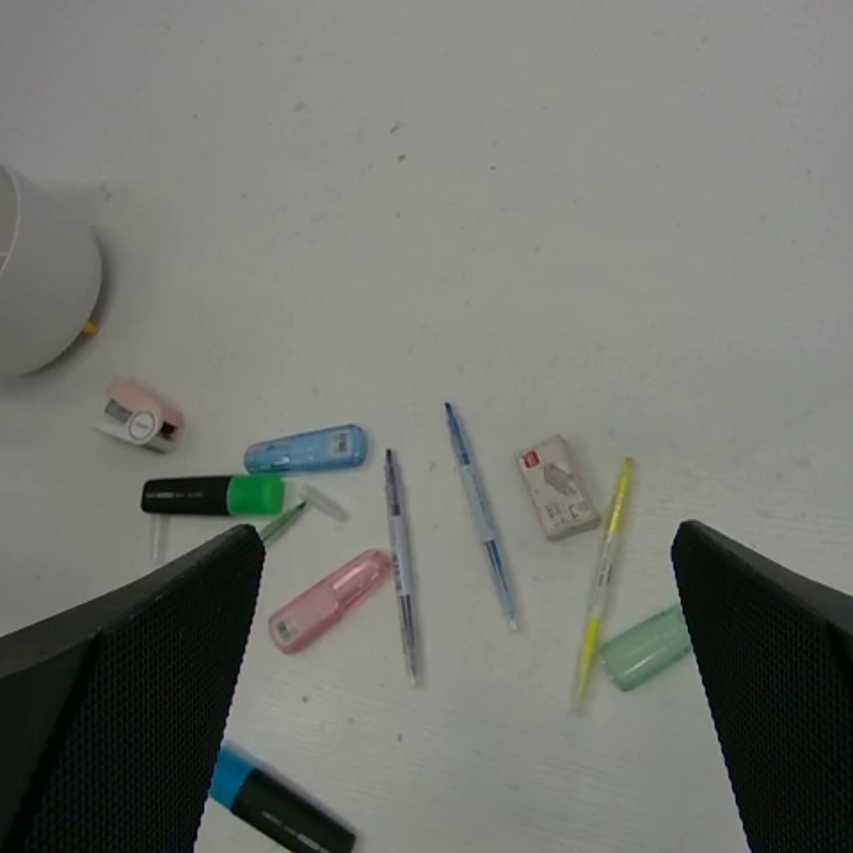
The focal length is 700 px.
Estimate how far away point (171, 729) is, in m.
0.10
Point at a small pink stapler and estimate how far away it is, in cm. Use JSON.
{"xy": [143, 418], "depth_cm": 47.5}
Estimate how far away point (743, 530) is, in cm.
38.2
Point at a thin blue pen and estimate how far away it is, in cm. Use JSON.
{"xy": [482, 516], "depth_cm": 42.0}
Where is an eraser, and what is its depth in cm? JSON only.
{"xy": [564, 507], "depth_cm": 39.5}
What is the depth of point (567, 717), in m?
0.38
